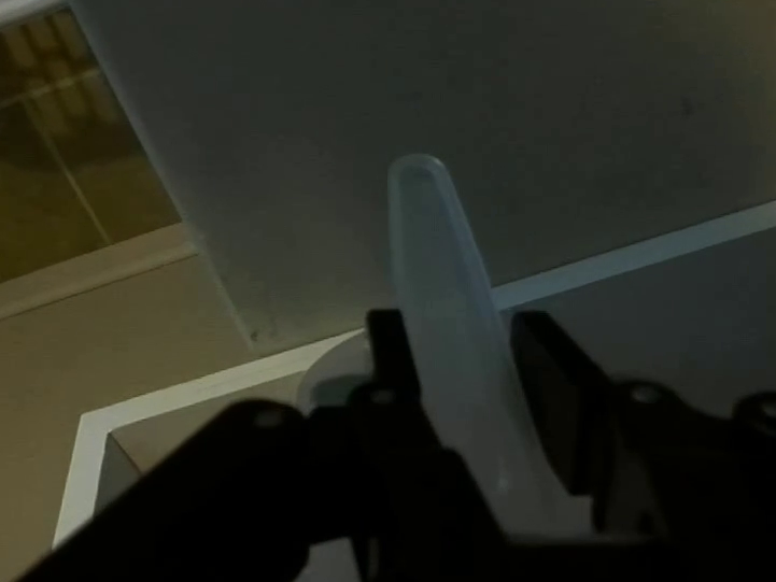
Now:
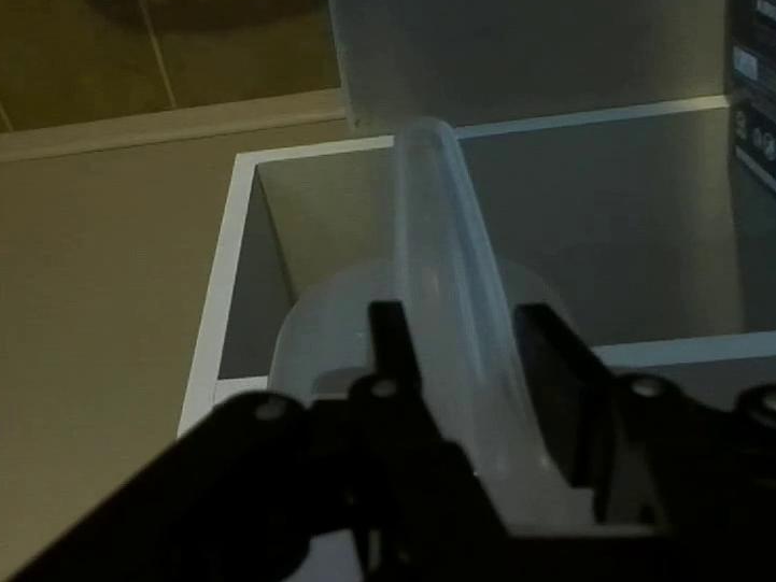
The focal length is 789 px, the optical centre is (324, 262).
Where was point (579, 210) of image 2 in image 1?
hidden
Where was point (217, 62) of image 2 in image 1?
[147, 185]
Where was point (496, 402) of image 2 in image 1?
moved
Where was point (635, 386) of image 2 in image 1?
on the gripper
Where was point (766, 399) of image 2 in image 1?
on the gripper
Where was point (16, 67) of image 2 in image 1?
out of view
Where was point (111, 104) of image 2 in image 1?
[38, 254]
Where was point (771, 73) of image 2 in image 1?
out of view
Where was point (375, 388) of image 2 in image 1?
on the gripper
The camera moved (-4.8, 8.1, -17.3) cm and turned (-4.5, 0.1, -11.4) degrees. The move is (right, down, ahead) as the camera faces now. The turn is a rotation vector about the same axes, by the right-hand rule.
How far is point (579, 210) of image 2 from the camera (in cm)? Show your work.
In image 1: hidden, so can't triangulate
Depth ≈ 48.4 cm
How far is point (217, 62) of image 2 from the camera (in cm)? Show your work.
In image 1: (147, 185)
Lens distortion: small
With the camera's turn undone = (147, 185) rotated by (4.5, -0.1, 11.4) degrees = (168, 88)
Disparity in x = 168 − 217 = -49 px
Pixels from centre = 168 − 324 = -156 px
Depth = (focal length × move right − pixels from centre × move ahead) / disparity = (789 × (-4.8) − (-156) × (-17.3)) / (-49) = (-3787.2 − 2698.8) / (-49) = -6486 / (-49) = 132.4 cm
